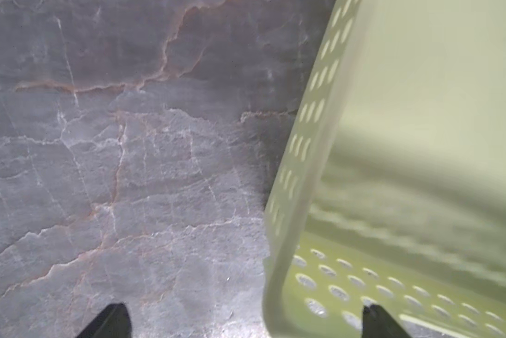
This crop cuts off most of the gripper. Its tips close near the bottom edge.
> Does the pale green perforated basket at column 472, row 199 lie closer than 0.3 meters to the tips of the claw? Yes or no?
yes
